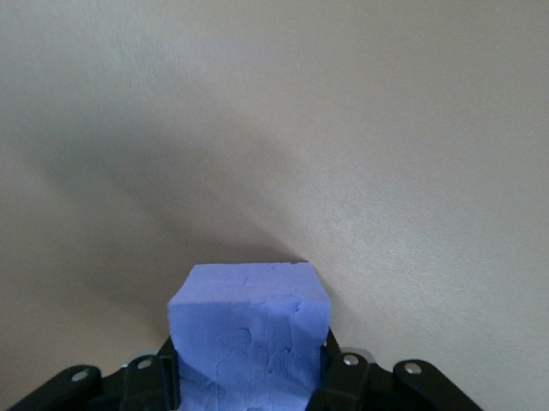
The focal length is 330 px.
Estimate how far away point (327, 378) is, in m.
0.10
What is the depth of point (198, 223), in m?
0.18
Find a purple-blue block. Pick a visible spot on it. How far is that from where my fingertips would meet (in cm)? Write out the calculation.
Where the fingertips would meet: at (254, 327), depth ~ 16.4 cm
Purple-blue block: at (250, 323), depth ~ 12.1 cm
Forward = object depth - fingertip depth = 12.1 - 16.4 = -4.3 cm
Right of the fingertips ~ 0.1 cm
Down from the fingertips ~ -1.7 cm
Total distance = sqrt(forward**2 + right**2 + down**2) = sqrt((-4.3)**2 + 0.1**2 + (-1.7)**2) = 4.6 cm
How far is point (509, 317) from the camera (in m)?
0.19
